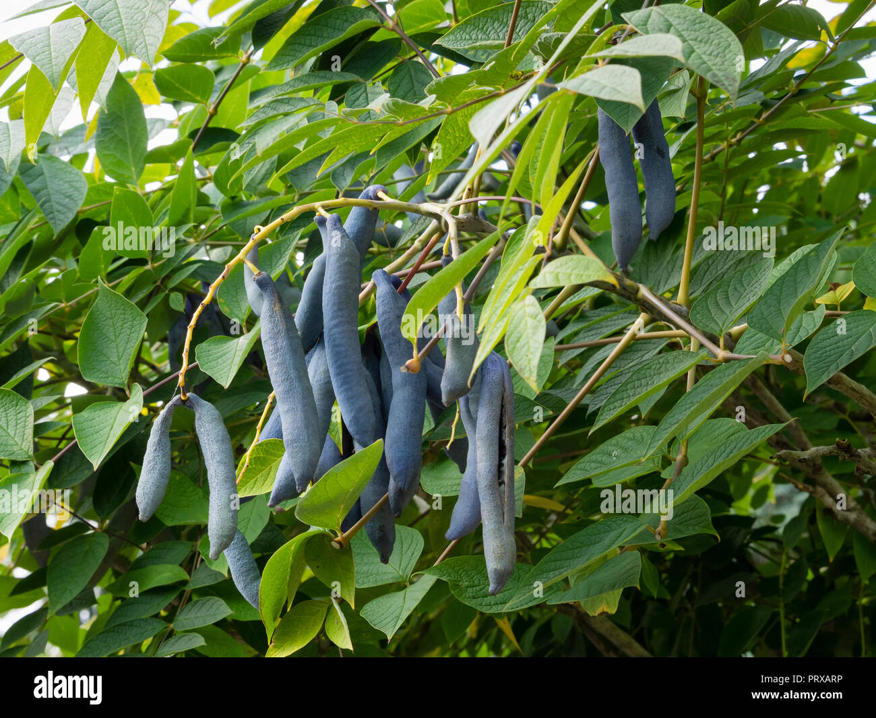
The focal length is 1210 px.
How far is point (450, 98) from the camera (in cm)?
50.8
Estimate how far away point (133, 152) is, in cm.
74.3
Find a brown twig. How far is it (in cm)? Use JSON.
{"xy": [221, 97], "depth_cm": 73.1}
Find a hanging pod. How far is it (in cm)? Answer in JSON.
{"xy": [401, 397], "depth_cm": 46.9}
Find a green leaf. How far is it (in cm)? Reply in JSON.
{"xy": [577, 552], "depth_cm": 53.7}
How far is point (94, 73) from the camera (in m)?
0.53
